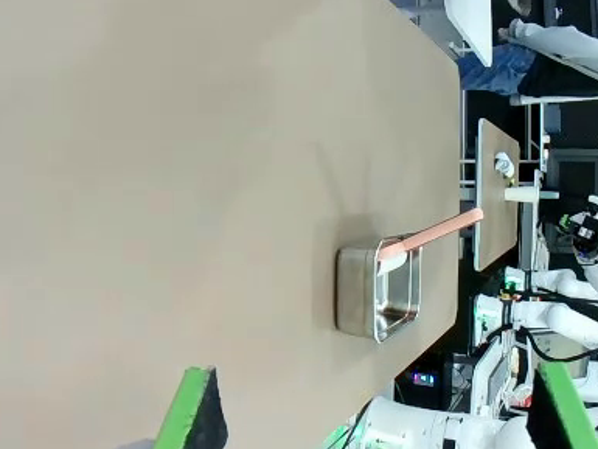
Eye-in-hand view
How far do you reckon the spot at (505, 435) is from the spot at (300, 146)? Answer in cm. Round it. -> That's roughly 77 centimeters.
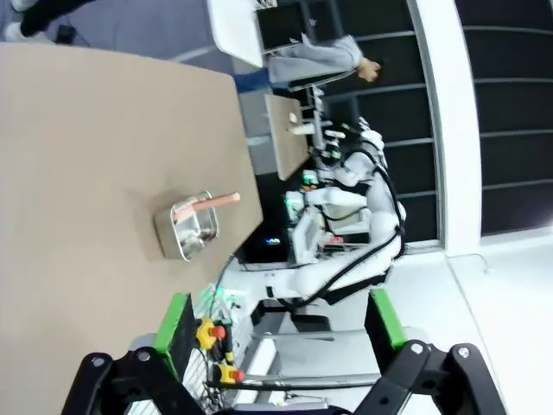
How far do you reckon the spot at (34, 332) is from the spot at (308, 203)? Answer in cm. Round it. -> That's roughly 200 centimeters.
